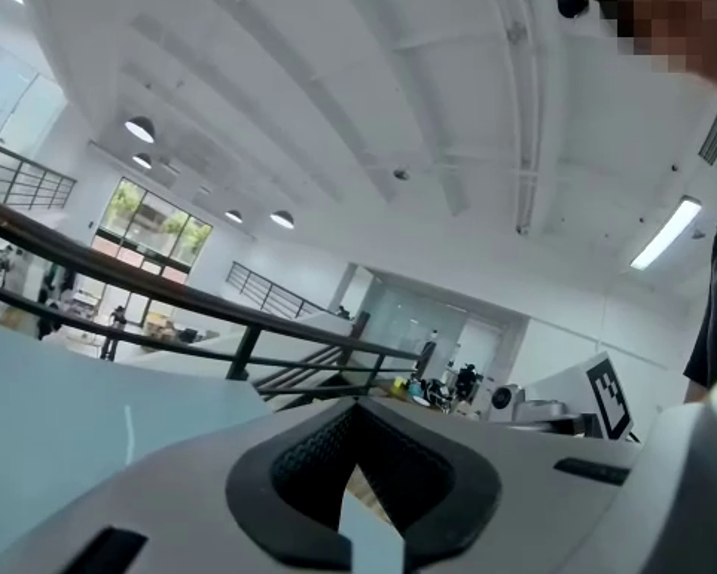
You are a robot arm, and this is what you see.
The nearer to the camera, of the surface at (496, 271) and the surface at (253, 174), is the surface at (496, 271).
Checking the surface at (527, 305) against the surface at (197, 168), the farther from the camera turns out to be the surface at (197, 168).
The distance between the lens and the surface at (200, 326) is 6.49 metres.
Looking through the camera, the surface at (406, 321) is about 5.21 metres away.
